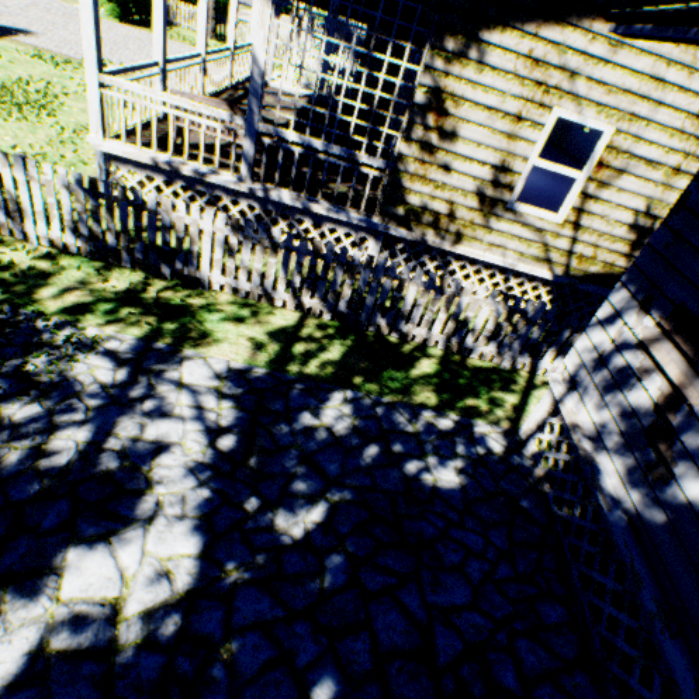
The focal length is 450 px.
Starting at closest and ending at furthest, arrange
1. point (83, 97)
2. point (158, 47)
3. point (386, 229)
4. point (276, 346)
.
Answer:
point (276, 346)
point (386, 229)
point (158, 47)
point (83, 97)

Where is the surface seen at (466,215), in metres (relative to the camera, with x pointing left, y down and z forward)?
(-2.07, -2.35, 7.97)

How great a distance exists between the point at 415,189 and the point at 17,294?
239 inches

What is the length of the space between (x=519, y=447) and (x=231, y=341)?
4.19 m

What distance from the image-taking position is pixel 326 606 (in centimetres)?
380

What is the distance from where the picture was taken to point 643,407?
162 inches

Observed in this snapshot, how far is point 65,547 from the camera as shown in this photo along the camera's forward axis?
3.67 m

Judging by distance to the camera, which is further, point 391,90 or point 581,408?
point 391,90

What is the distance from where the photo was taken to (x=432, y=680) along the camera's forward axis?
356 cm

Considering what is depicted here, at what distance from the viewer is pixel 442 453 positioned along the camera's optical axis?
556cm

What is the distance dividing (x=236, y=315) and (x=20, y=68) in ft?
42.2

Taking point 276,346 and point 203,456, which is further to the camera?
point 276,346

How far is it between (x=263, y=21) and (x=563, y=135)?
23.4 metres

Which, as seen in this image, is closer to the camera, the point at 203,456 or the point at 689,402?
the point at 689,402

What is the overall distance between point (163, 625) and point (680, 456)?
4.29m

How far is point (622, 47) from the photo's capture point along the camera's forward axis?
640 cm

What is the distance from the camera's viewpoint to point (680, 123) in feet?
22.5

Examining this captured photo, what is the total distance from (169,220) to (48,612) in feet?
15.9

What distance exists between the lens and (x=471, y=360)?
291 inches

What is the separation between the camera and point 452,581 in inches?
168

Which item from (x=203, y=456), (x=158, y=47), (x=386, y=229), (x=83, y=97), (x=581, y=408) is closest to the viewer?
(x=203, y=456)

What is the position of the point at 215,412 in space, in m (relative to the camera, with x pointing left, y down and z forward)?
(1.52, 0.73, 5.17)

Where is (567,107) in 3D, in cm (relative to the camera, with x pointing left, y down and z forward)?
(-333, -368, 688)
